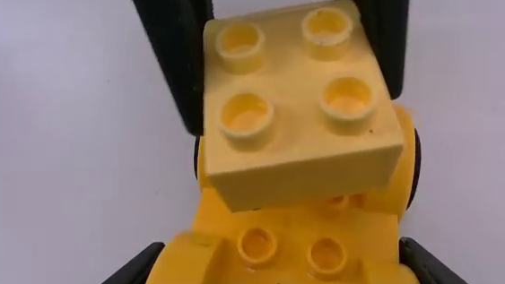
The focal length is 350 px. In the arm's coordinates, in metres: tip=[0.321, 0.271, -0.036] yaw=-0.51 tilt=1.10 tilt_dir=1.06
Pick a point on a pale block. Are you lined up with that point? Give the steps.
Pale block: pixel (302, 115)
Going straight down, the gripper lands at: (278, 260)
Offset right in the image ≈ 0.005 m
Offset up in the image ≈ 0.008 m
Image right, in the arm's axes = (cos(yaw), sin(yaw)) = (cos(-0.51), sin(-0.51)) = (0.873, -0.488)
Image up, in the arm's axes = (-sin(yaw), cos(yaw)) = (0.488, 0.873)
Move = offset right × image right + offset up × image up = 0.005 × (0.873, -0.488) + 0.008 × (0.488, 0.873) = (0.008, 0.005) m
New position = tip + move = (0.321, 0.271) + (0.008, 0.005) = (0.329, 0.276) m
Length of the move = √(0.008² + 0.005²) = 0.009 m
Lined up (within 0.02 m)? 0.009 < 0.02, so yes
